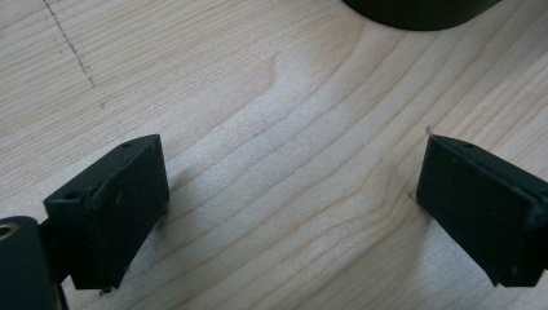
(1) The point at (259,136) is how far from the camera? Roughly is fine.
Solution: Looks like 0.11 meters.
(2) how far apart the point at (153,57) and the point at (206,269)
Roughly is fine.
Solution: The distance is about 0.09 meters.
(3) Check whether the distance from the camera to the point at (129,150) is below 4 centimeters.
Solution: No.
